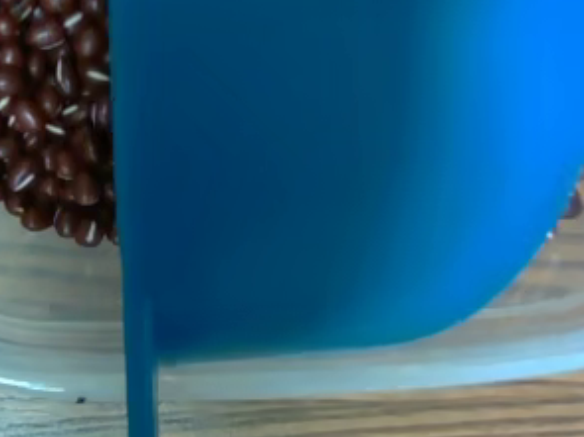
Which one is closer to the lens, point column 450, row 388 or point column 84, row 269, in this image?

Point column 84, row 269

Taking depth into account, what's the distance between point column 84, row 269 and point column 34, row 200 (cm)? Roughly is fine.

4 cm

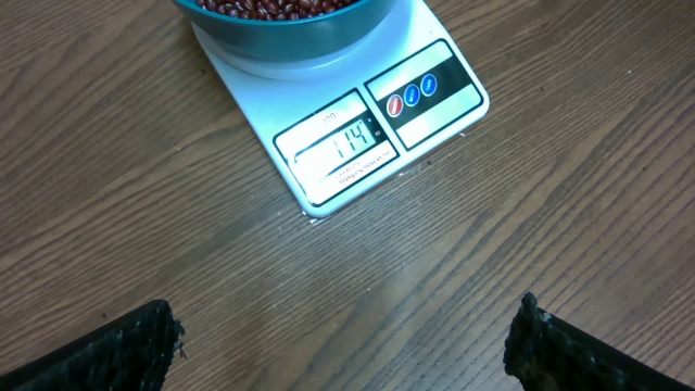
Which one is closer to the lens, the scale located at column 434, row 91 or the bowl located at column 288, row 32, in this image?

The bowl

Taking depth into account, what's the distance between point column 534, row 163 and the scale located at column 434, row 91 (cm)? Roughly is fine.

9 cm

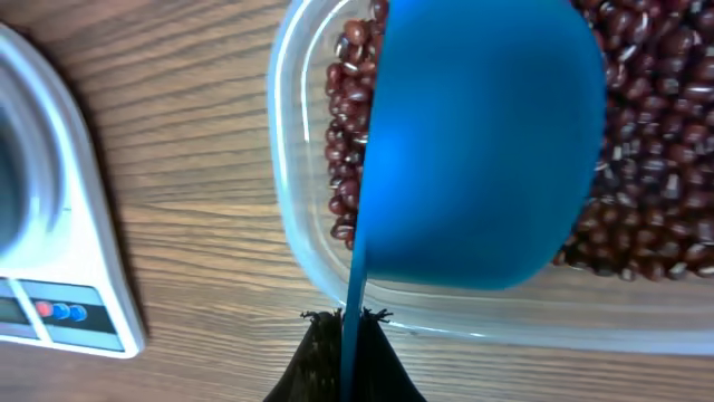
Taking depth into account, what's the distance between point column 169, row 227 and point column 37, row 28 (cm)? Roughly is fine.

13 cm

